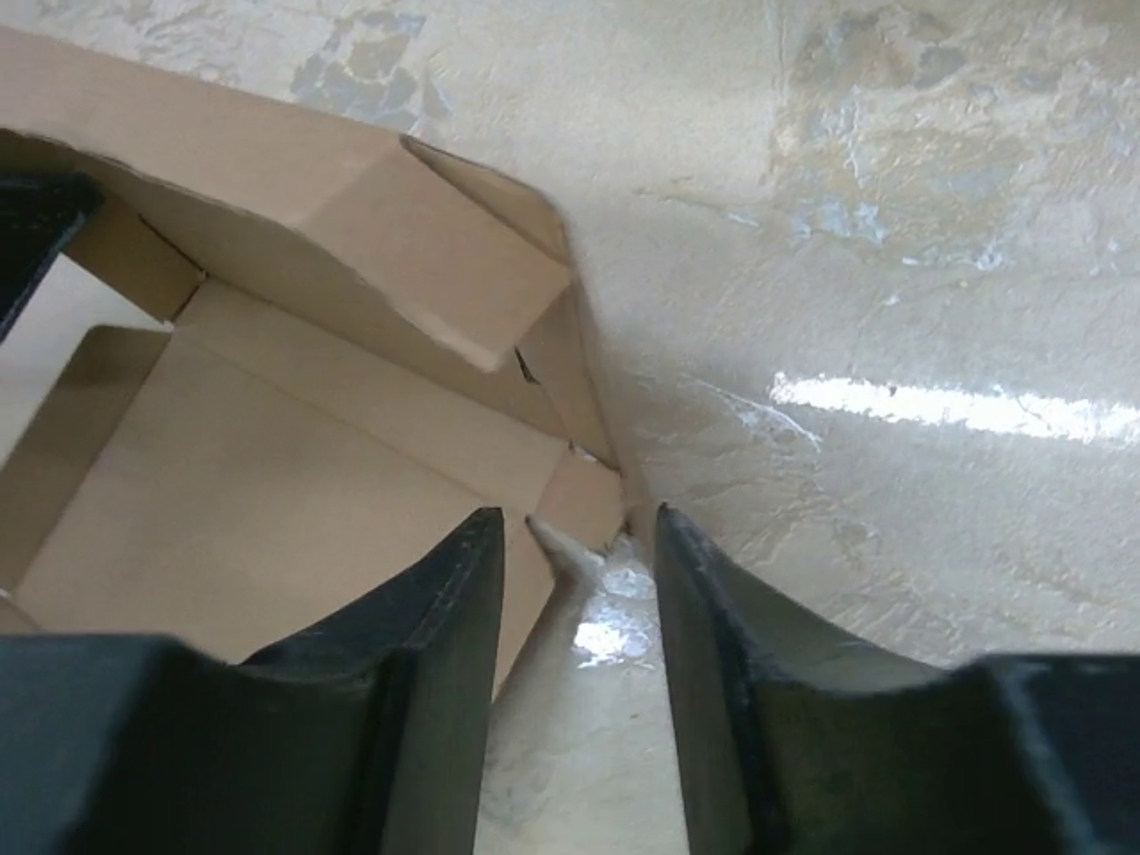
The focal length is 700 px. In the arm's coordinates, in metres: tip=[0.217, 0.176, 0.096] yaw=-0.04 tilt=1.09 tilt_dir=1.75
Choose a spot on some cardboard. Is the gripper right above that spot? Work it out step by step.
Cardboard: pixel (366, 378)
Going straight down, the gripper lands at: (678, 533)
Error right in the picture: about -0.121 m
Error up in the picture: about 0.061 m
Picture right, in the arm's axes = (cos(yaw), sin(yaw)) = (cos(-0.04), sin(-0.04)) = (0.999, -0.040)
Picture up, in the arm's axes = (-sin(yaw), cos(yaw)) = (0.040, 0.999)
Move = error right * picture right + error up * picture up = -0.121 * (0.999, -0.040) + 0.061 * (0.040, 0.999) = (-0.118, 0.066) m
Goal = tip + move = (0.217, 0.176) + (-0.118, 0.066) = (0.099, 0.242) m
Length of the move = sqrt((-0.118)^2 + 0.066^2) = 0.135 m
Lined up (within 0.02 m)? 0.135 >= 0.02, so no
